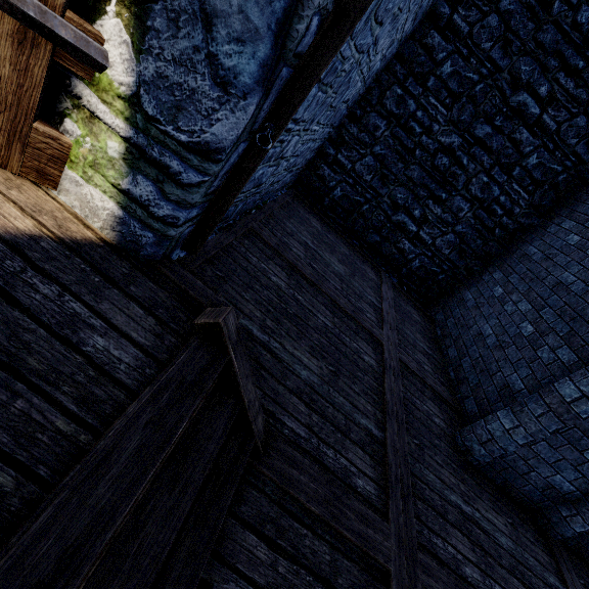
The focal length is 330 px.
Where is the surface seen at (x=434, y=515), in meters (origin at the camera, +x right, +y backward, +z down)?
(1.36, -3.20, 2.16)

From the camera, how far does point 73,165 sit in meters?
1.87

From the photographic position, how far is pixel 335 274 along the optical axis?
226 inches

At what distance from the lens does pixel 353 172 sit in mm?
7450

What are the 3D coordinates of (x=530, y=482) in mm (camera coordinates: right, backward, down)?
(3105, -4374, 2477)

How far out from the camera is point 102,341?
5.11ft

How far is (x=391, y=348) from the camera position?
5.09 metres

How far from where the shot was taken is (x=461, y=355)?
20.8ft

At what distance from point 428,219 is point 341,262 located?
2735 millimetres

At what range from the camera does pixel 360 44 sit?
3.55 meters

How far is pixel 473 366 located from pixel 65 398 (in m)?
6.21

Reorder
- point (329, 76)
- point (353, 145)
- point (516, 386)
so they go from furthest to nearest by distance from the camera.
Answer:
point (353, 145) > point (516, 386) > point (329, 76)

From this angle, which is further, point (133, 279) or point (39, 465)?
point (133, 279)

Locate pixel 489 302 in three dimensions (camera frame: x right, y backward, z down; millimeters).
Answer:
(3989, -6815, 160)

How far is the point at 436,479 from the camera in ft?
11.9

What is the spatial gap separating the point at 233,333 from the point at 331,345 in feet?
7.29

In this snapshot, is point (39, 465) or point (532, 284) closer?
point (39, 465)

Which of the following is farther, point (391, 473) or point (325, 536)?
point (391, 473)

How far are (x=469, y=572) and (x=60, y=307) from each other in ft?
13.0

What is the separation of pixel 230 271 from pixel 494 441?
157 inches

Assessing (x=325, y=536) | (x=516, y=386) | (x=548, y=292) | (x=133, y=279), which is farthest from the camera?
(x=548, y=292)

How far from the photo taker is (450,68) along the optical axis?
21.2ft

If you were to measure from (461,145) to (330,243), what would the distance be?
11.5ft
